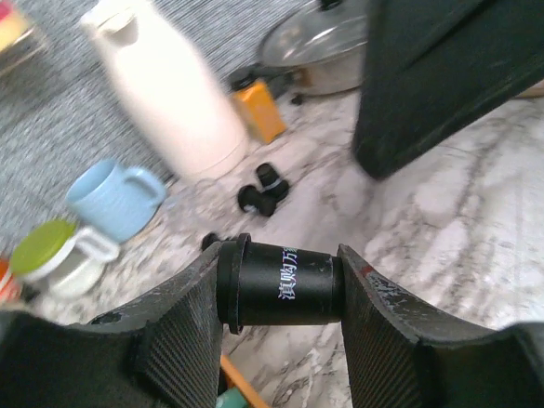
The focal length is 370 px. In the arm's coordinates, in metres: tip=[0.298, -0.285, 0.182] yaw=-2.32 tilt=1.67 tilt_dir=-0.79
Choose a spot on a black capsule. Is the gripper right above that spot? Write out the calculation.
Black capsule: at (284, 283)
Going straight down, the gripper lands at: (372, 395)
Offset right in the image ≈ 0.010 m (as if seen from straight overhead; perspective puts the point's pixel left of the landing spot)
Offset up in the image ≈ -0.026 m (as if seen from straight overhead; perspective puts the point's pixel above the landing spot)
Image right, in the arm's axes = (cos(yaw), sin(yaw)) = (cos(-2.32), sin(-2.32)) = (-0.681, -0.732)
Image up, in the arm's axes = (-sin(yaw), cos(yaw)) = (0.732, -0.681)
Move = offset right × image right + offset up × image up = 0.010 × (-0.681, -0.732) + (-0.026) × (0.732, -0.681) = (-0.026, 0.010) m
Goal = tip + move = (0.298, -0.285) + (-0.026, 0.010) = (0.272, -0.275) m
Distance to move = √((-0.026)² + 0.010²) = 0.028 m
Lined up (within 0.02 m)? 0.028 ≥ 0.02, so no
